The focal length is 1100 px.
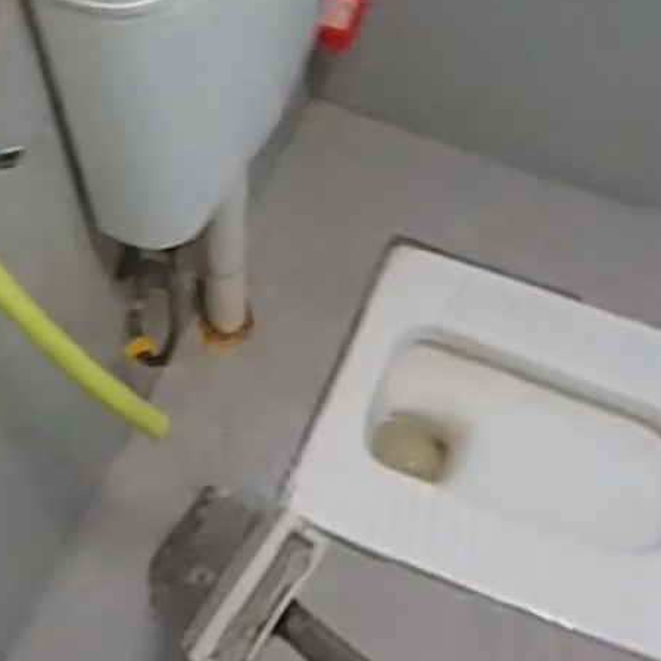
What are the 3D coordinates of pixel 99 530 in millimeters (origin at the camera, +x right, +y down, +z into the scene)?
(-261, 224, 1248)

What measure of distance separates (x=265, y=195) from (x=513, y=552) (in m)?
0.566

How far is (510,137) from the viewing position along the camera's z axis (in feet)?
4.974

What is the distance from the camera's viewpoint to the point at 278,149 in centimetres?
153.6

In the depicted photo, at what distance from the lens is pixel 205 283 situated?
1323mm

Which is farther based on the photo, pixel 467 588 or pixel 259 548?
pixel 467 588

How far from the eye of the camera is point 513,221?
5.065ft

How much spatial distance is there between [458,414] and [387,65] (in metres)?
0.488

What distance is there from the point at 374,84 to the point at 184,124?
64.0 cm

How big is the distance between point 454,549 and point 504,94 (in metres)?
0.599

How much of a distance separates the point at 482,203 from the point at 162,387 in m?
0.518

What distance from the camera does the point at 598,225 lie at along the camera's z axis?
4.997ft

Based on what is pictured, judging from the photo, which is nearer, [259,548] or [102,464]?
[259,548]

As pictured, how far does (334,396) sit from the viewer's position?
142.3 cm

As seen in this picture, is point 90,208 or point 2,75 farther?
point 90,208

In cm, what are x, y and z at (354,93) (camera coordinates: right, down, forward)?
(3.4, -33.9, 155.7)

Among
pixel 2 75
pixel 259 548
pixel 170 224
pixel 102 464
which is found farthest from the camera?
pixel 102 464

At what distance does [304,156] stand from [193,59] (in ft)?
2.124

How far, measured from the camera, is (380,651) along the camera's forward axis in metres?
1.246

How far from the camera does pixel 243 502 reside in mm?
1063

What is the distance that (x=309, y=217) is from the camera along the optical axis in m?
1.515

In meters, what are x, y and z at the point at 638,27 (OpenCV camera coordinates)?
(0.384, -0.380, 1.381)

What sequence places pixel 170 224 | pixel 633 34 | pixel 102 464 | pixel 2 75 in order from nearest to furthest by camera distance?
pixel 2 75
pixel 170 224
pixel 102 464
pixel 633 34
